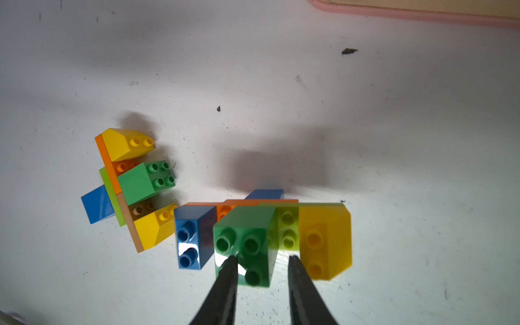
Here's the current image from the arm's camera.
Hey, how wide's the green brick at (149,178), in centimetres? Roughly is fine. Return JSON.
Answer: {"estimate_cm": 3}
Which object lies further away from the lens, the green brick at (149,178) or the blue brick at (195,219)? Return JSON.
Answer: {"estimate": "green brick"}
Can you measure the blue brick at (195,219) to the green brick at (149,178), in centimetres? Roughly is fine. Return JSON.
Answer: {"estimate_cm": 11}
